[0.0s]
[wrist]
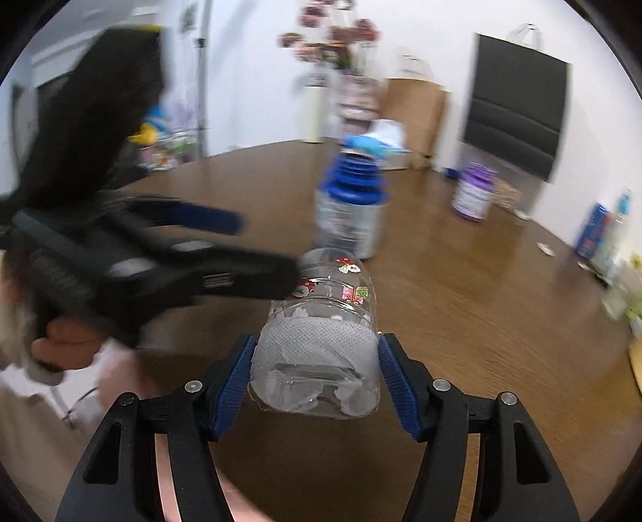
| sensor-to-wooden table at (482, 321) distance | 197 mm |
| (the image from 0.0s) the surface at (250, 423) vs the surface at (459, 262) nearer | The surface at (250, 423) |
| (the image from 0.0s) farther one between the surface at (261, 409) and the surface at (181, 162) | The surface at (181, 162) |
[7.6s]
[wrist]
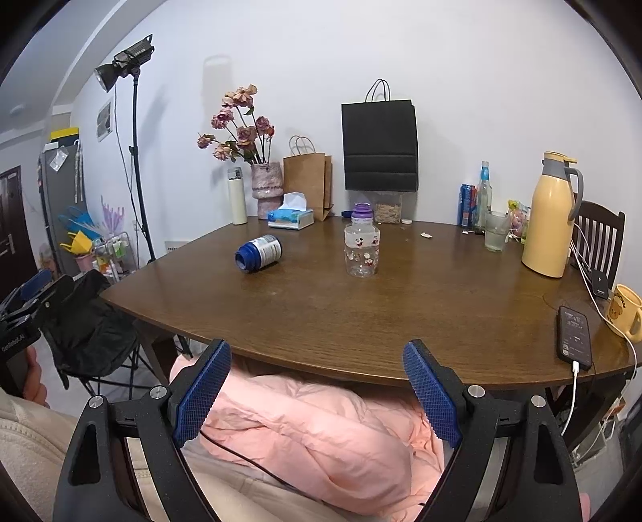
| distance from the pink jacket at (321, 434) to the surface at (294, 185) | 893 mm |
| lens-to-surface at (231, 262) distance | 581 mm |
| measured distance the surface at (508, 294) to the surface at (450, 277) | 130 mm |
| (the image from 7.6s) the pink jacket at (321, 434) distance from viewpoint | 242 mm |
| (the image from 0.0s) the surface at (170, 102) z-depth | 1599 mm |
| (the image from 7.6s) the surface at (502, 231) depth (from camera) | 547 mm |
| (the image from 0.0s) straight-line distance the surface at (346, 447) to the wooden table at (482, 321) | 173 mm |
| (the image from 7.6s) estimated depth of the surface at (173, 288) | 472 mm |
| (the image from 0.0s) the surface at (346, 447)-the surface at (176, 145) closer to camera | The surface at (346, 447) |
